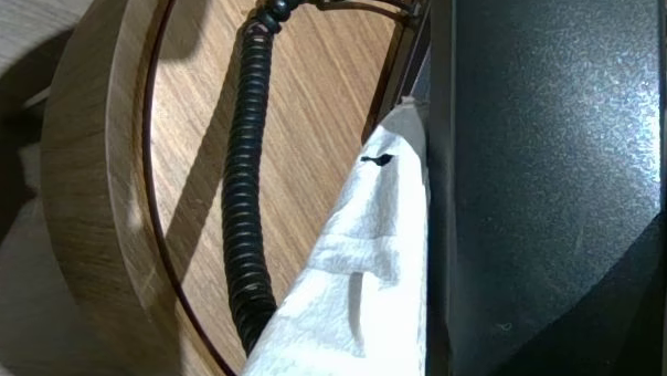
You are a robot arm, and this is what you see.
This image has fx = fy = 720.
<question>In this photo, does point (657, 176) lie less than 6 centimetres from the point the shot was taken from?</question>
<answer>No</answer>
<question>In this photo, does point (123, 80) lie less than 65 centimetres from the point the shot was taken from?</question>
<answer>Yes</answer>
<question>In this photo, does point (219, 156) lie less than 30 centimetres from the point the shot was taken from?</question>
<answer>No</answer>
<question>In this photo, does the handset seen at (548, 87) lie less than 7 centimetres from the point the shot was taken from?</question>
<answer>No</answer>
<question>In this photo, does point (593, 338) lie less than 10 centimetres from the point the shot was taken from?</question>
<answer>Yes</answer>
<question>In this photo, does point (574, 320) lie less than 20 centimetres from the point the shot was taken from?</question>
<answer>Yes</answer>
